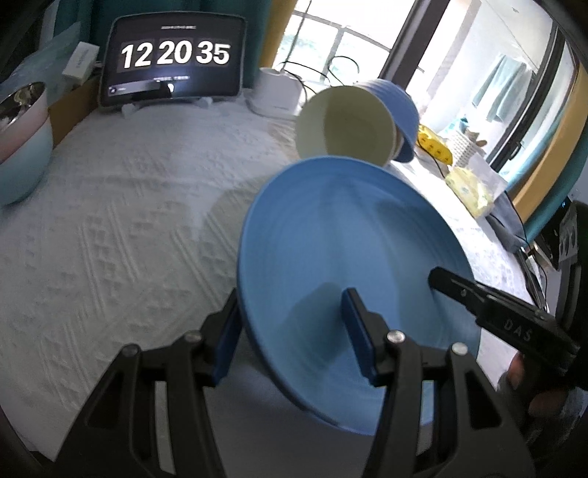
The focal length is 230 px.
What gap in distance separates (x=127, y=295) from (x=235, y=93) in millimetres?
353

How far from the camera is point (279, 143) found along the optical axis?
0.28 m

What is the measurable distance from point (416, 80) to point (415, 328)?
2521 mm

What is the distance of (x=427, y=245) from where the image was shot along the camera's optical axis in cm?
17.6

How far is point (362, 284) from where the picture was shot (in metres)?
0.14

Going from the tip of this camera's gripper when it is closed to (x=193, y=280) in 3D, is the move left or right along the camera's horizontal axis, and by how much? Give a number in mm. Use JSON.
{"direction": "left", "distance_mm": 66}

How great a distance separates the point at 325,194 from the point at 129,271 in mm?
154

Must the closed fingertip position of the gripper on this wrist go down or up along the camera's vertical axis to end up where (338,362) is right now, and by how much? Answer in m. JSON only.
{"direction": "down", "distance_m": 0.030}

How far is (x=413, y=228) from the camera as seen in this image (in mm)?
181

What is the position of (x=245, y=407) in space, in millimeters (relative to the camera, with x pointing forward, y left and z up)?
(101, 27, -98)

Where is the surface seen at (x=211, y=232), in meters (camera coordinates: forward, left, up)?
(0.169, 0.064, 0.004)

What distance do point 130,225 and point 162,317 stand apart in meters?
0.08

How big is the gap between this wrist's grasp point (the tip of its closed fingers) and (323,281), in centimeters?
2.1

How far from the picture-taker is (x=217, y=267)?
0.500ft

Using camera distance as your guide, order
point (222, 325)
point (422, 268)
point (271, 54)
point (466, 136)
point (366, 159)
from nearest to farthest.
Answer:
point (222, 325), point (422, 268), point (366, 159), point (271, 54), point (466, 136)

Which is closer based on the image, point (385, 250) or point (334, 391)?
point (334, 391)

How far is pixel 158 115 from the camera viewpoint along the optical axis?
0.821 ft

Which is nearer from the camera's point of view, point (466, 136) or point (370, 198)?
point (370, 198)

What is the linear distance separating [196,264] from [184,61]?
13.17 inches

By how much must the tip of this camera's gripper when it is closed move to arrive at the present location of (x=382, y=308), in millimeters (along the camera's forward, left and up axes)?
(5, -59, -12)

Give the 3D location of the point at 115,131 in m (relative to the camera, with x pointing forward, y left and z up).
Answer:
(0.203, 0.234, 0.140)

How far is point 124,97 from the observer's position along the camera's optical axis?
220 mm

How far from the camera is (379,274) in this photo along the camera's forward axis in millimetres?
151

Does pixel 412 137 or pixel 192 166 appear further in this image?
pixel 412 137

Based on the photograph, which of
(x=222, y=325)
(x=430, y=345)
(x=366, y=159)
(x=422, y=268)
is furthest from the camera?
(x=366, y=159)

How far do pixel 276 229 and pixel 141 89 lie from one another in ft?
1.09

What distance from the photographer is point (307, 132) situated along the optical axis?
0.26 m
